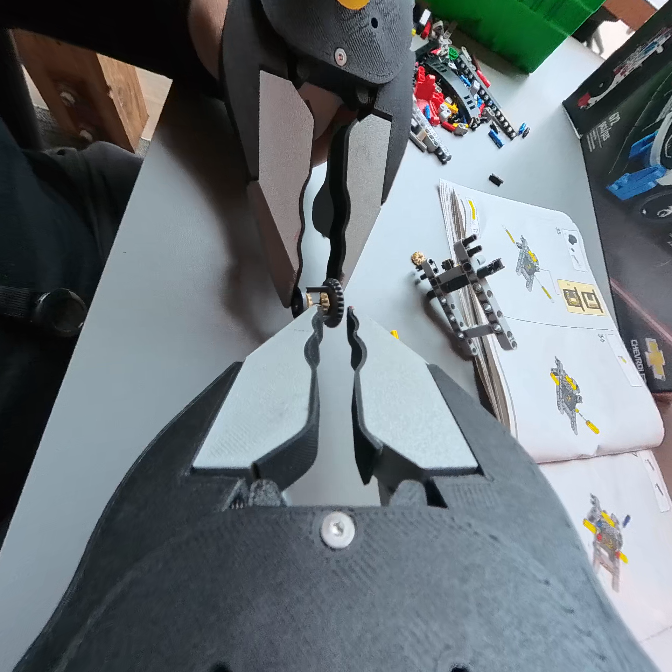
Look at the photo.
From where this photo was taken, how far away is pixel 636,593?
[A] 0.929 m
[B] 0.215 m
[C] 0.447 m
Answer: [B] 0.215 m
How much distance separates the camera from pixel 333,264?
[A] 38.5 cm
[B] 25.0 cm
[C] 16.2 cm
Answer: [C] 16.2 cm
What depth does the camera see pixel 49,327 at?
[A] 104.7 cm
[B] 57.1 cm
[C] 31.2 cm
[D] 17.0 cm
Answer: [D] 17.0 cm
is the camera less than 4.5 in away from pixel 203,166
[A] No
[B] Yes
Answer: [A] No
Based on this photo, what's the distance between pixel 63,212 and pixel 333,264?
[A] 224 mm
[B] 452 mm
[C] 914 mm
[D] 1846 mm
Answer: [A] 224 mm
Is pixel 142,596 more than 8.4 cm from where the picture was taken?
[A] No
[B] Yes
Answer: [A] No
